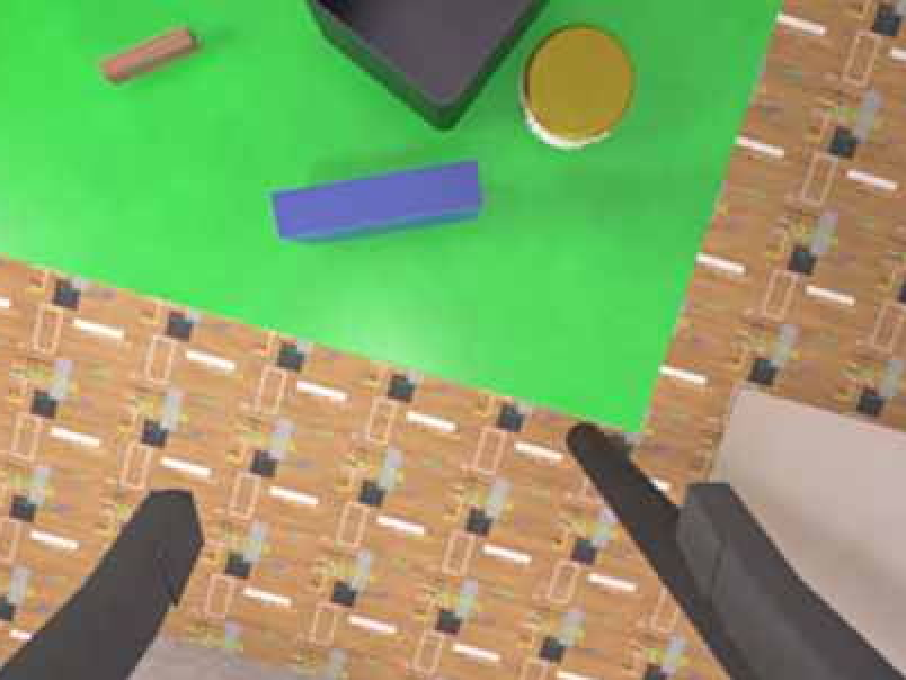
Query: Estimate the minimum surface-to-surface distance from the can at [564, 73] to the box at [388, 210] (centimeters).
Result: 6.3 centimetres
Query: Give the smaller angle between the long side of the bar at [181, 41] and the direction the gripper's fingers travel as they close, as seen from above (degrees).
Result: 20°
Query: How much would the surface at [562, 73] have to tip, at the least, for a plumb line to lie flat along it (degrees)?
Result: 90°
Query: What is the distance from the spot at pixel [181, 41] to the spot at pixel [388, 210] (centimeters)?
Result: 23.0 centimetres
